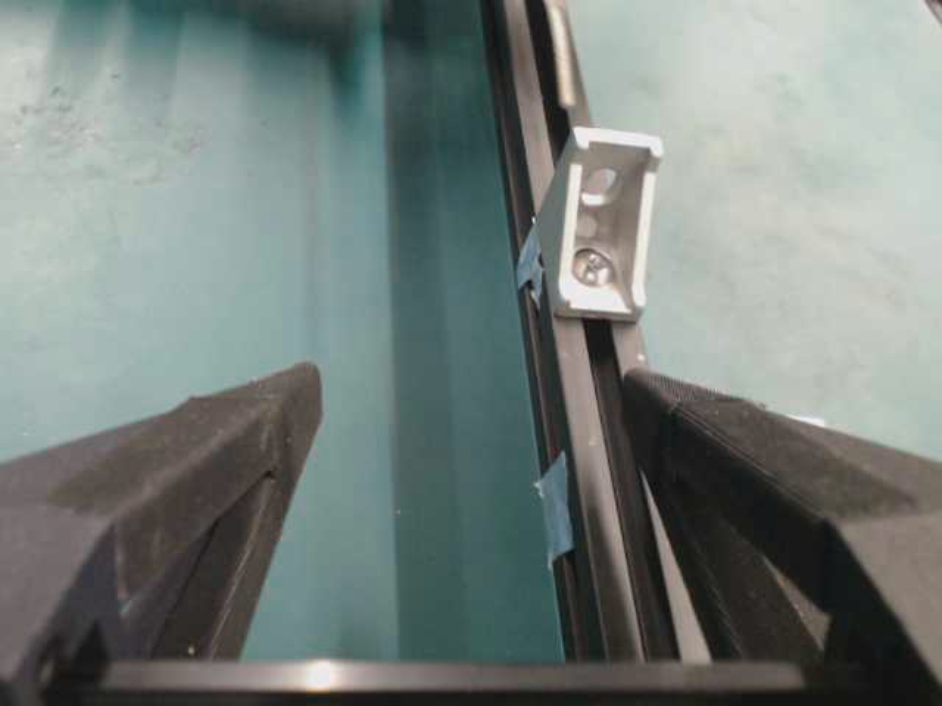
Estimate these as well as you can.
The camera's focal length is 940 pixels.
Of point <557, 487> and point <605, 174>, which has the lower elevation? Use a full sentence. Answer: The one that's lower is point <557, 487>.
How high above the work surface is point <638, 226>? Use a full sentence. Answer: Point <638, 226> is 5.0 centimetres above the work surface.
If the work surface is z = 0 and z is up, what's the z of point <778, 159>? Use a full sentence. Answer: Measured up from the work surface, point <778, 159> is at 0.0 centimetres.
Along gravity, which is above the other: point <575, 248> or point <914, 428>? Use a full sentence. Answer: Of point <575, 248> and point <914, 428>, point <575, 248> is higher.
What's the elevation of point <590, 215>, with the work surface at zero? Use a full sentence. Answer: Measured up from the work surface, point <590, 215> is at 4.5 centimetres.
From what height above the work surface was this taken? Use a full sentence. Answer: The camera is 17.7 centimetres above the work surface.
